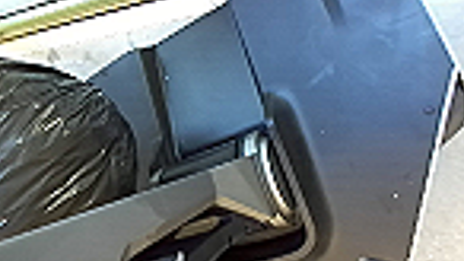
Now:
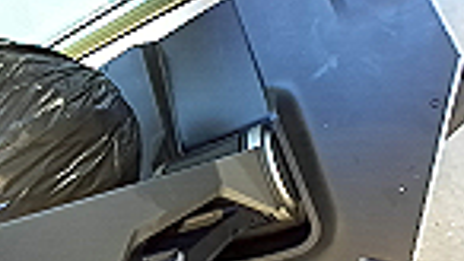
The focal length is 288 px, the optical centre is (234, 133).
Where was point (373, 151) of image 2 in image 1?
[369, 158]
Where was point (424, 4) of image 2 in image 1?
[418, 12]
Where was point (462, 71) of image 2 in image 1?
[456, 82]
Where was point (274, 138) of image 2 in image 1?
[271, 146]
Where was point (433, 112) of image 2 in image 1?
[427, 121]
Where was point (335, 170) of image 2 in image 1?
[331, 177]
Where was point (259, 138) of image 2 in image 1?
[255, 145]
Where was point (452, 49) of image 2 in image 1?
[446, 57]
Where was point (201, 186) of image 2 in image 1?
[199, 198]
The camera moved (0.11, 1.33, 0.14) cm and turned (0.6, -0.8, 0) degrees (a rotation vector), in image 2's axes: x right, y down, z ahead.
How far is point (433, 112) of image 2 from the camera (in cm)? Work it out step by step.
In image 1: (427, 121)
Lens distortion: small
With the camera's turn undone = (427, 121) rotated by (-0.6, 0.8, 0) degrees = (433, 124)
Disparity in y = 124 − 112 = 12 px
Pixels from centre = 124 − 133 = -9 px
Depth = (focal length × move down − pixels from centre × move ahead) / disparity = (288 × 1.33 − (-9) × 0.14) / 12 = (383.04 − (-1.26)) / 12 = 384.3 / 12 = 32.0 cm
